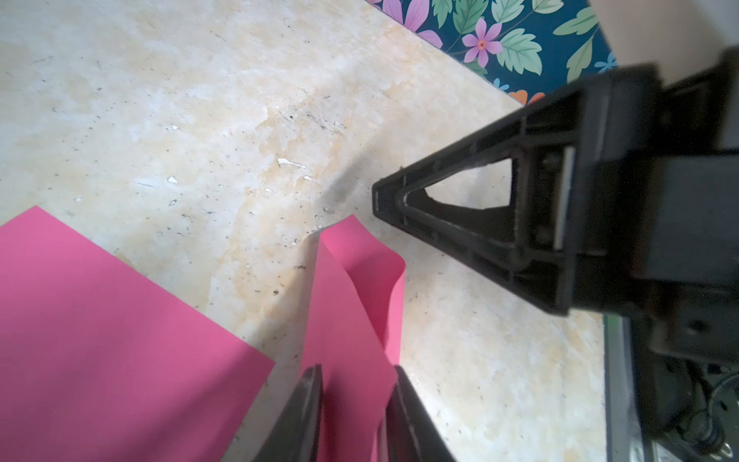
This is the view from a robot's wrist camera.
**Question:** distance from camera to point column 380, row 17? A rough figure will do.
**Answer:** 38 centimeters

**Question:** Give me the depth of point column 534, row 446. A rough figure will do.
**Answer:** 15 centimeters

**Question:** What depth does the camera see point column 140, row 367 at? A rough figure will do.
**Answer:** 11 centimeters

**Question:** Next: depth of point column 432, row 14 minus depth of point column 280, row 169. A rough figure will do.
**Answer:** 25 centimeters

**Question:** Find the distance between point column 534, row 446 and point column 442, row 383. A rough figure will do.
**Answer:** 6 centimeters

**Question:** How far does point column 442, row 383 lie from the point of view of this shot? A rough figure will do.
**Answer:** 15 centimeters

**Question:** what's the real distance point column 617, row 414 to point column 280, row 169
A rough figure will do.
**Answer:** 28 centimeters

